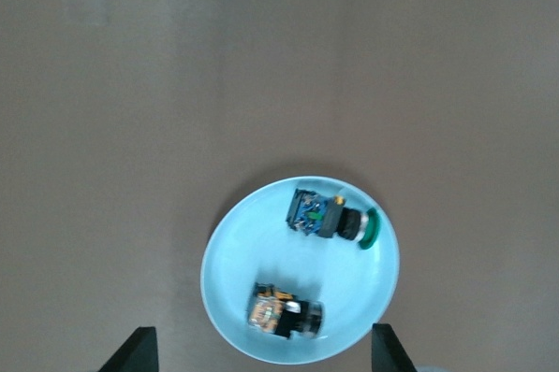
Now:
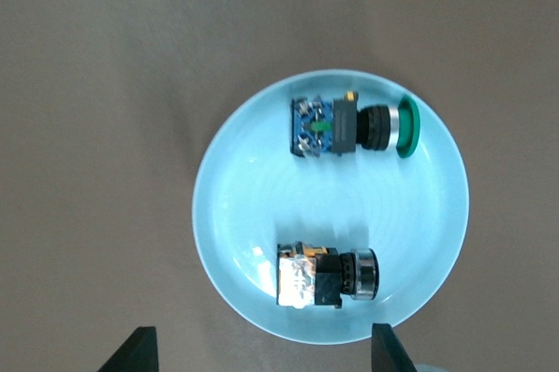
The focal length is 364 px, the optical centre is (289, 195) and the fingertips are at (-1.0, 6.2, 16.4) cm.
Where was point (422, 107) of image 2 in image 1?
[383, 218]
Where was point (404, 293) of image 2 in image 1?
[334, 337]
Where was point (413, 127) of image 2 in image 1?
[374, 232]
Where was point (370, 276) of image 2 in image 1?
[315, 321]
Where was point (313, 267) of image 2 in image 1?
[281, 308]
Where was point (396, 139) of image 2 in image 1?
[361, 237]
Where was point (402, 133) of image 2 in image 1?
[366, 233]
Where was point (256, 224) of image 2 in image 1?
[245, 264]
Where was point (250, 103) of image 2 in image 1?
[269, 185]
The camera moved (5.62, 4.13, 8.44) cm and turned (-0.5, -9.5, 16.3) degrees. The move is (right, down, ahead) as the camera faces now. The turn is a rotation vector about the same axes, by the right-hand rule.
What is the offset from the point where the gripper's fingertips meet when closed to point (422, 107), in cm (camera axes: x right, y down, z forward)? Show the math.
In image 1: (383, 218)
Lens distortion: small
With the camera's turn undone = (383, 218) rotated by (0.5, 9.5, -16.3) degrees = (453, 178)
Shift in y = 178 - 107 = 71 px
Pixels from centre = 178 - 195 = -17 px
Depth = (focal length · move down - pixels from centre · move ahead) / shift = (364 · 4.13 - (-17) · 8.44) / 71 = (1503.32 - (-143.48)) / 71 = 1646.8 / 71 = 23.2 cm
Right of the camera = (x - centre x) · depth / focal length = (422 - 289) · 23.2 / 364 = 8.5 cm
Down from the camera = (y - centre y) · depth / focal length = (107 - 195) · 23.2 / 364 = -5.6 cm
Offset = (right, down, depth) - fingertips = (8.5, -5.6, 23.2) - (-1.0, 6.2, 16.4) = (9.5, -11.8, 6.8) cm
Between the fingers? no
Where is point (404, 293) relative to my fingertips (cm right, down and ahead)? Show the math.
In image 1: (334, 337)
Lens distortion: small
With the camera's turn undone = (334, 337) rotated by (0.5, 9.5, -16.3) degrees = (436, 312)
Shift in x = 436 - 404 = 32 px
Pixels from centre = 436 - 289 = 147 px
Depth = (focal length · move right - pixels from centre · move ahead) / shift = (364 · 5.62 - 147 · 8.44) / 32 = (2045.68 - 1240.68) / 32 = 805 / 32 = 25.2 cm
Right of the camera = (x - centre x) · depth / focal length = (404 - 289) · 25.2 / 364 = 8.0 cm
Down from the camera = (y - centre y) · depth / focal length = (293 - 195) · 25.2 / 364 = 6.8 cm
Offset = (right, down, depth) - fingertips = (8.0, 6.8, 25.2) - (-1.0, 6.2, 16.4) = (9.0, 0.6, 8.8) cm
Between the fingers? no
